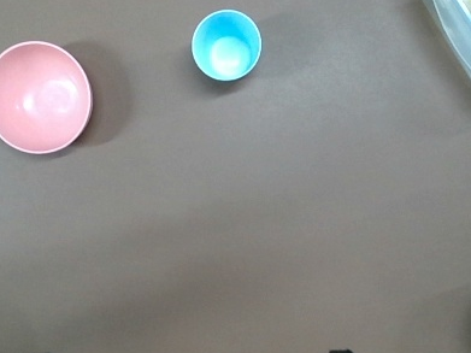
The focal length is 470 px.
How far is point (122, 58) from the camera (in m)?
0.604
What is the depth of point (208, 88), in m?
0.602
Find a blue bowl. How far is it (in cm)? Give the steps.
Location: (225, 40)
Edges: (226, 10), (226, 80)
Apparent span = 80 - 10 = 70 px
Real span ~ 8.7 cm
Distance from the camera = focal length * real span / apparent span = 470 * 8.7 / 70 = 58.4 cm
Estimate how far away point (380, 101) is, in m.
0.590
